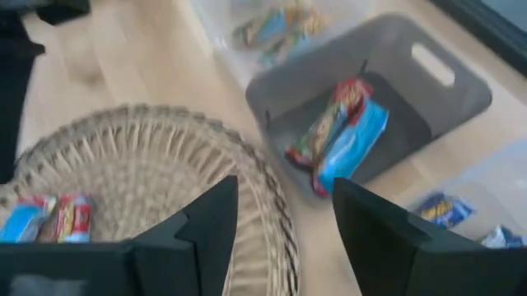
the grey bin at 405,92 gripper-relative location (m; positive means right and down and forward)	[0.161, -0.008, 0.229]
